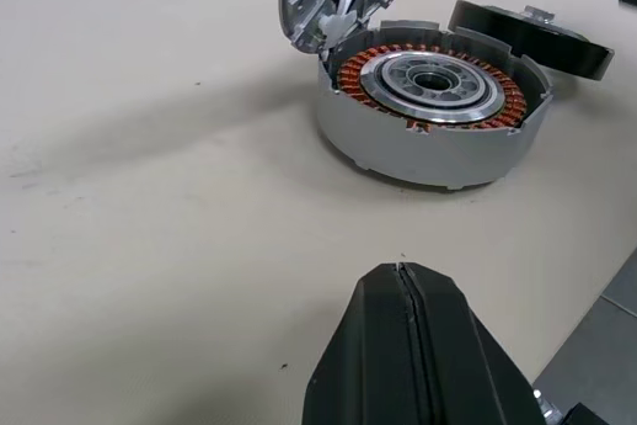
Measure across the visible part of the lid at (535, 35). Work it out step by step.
Real span ≈ 8.1 cm
Edges: (456, 4), (608, 63)
Span in pixels = √((608 - 456)² + (63 - 4)²) = 163 px
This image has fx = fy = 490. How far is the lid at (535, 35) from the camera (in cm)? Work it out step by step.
Distance = focal length · real span / span in pixels = 490 · 8.1 / 163 = 24.3 cm
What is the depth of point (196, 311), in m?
0.13
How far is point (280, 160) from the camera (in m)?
0.19
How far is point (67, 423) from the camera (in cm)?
11.1
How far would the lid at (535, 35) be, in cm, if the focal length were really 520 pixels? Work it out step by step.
Distance = focal length · real span / span in pixels = 520 · 8.1 / 163 = 25.8 cm
